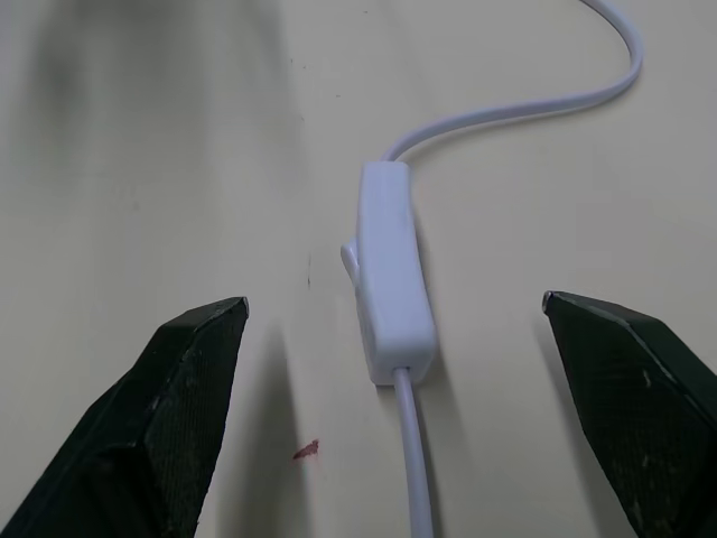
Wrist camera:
- Locate a switch with one point. If something is missing from the image, reply "missing".
- (393, 275)
